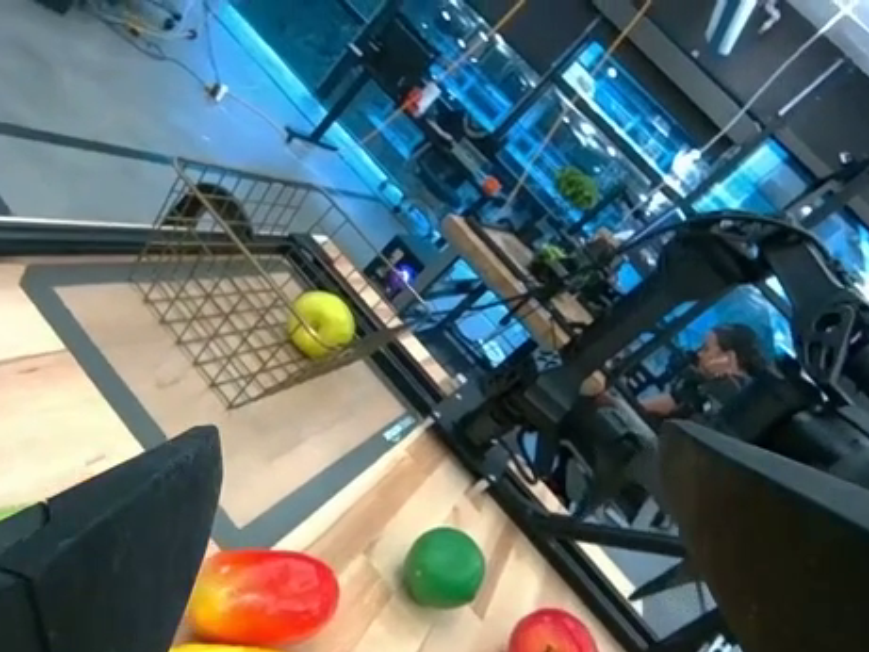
The TCP must translate sideways to align with the red fruit seen at (266, 592), by 8.0 cm to the left.
The red fruit seen at (266, 592) is at a depth of 36.3 cm.
The TCP, moving up or down in the tool frame to center on the red fruit seen at (266, 592), needs to go 20.7 cm down.
